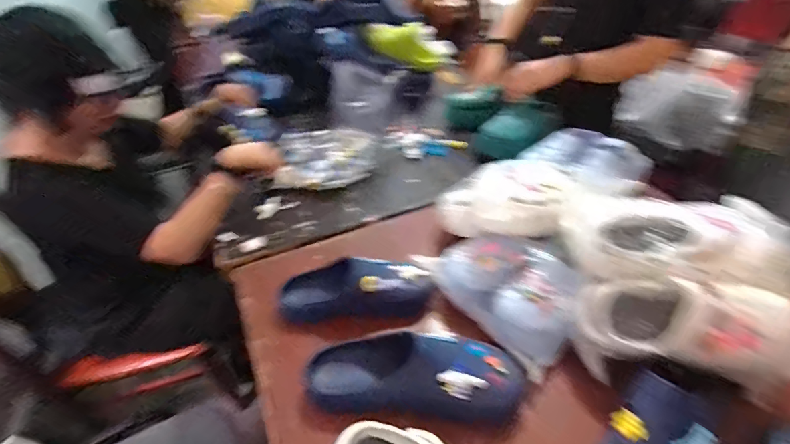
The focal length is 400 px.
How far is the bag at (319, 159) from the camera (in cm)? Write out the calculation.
Edges: (277, 143), (380, 143)
Physical size across the line of sight ≈ 27.0 cm
Size in the image = 380 - 277 = 103 px
Distance from the camera = focal length · physical size / size in the image = 400 · 27.0 / 103 = 104.9 cm
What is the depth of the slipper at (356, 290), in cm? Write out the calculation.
Edges: (280, 293), (435, 284)
Physical size across the line of sight ≈ 26.8 cm
Size in the image = √((435 - 280)² + (293 - 284)²) = 155 px
Distance from the camera = focal length · physical size / size in the image = 400 · 26.8 / 155 = 69.2 cm
